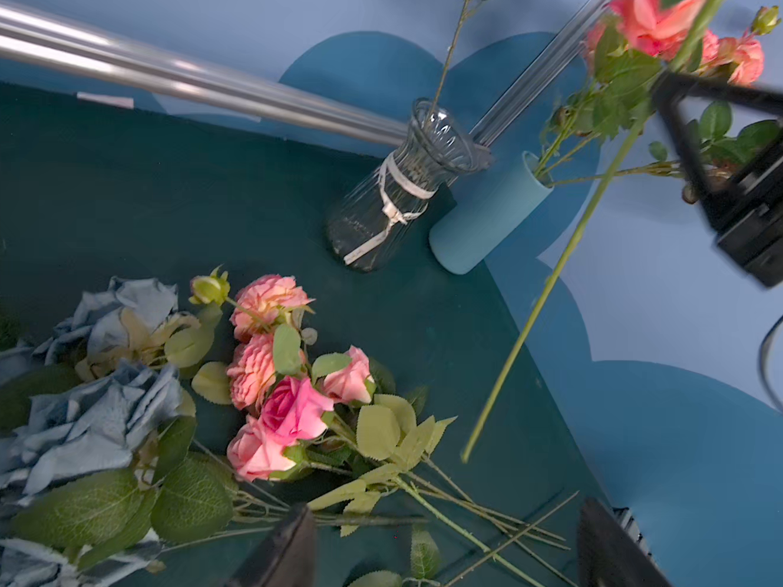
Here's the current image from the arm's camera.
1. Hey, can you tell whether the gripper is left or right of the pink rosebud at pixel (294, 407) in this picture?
right
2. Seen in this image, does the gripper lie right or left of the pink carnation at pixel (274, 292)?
right
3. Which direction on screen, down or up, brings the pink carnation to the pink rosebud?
down
